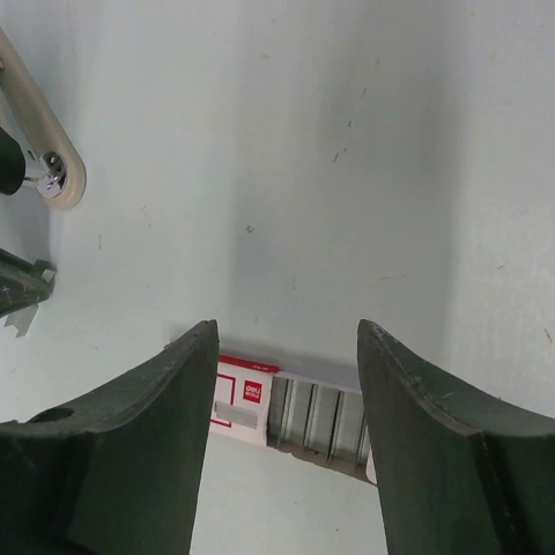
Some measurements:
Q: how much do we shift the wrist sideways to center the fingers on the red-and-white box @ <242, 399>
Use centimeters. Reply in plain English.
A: Centering the tool tip on the red-and-white box @ <242, 399> calls for a sideways translation of 2.2 cm to the left.
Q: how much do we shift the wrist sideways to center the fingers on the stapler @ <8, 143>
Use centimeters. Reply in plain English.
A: Centering the tool tip on the stapler @ <8, 143> calls for a sideways translation of 14.9 cm to the left.
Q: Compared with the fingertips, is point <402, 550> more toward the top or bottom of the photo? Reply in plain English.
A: Point <402, 550> is nearer the bottom of the photo than the fingertips.
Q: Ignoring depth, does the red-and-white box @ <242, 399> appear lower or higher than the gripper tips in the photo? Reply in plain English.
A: The red-and-white box @ <242, 399> is lower in the photo.
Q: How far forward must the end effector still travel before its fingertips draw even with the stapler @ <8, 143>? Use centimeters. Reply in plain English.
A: Along the gripper's pointing direction, the stapler @ <8, 143> lies ahead of the fingertips by 12.6 cm.
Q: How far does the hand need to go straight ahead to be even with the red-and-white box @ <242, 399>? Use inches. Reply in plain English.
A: The gripper's remaining advance to be level with the red-and-white box @ <242, 399> is 0.6 in.
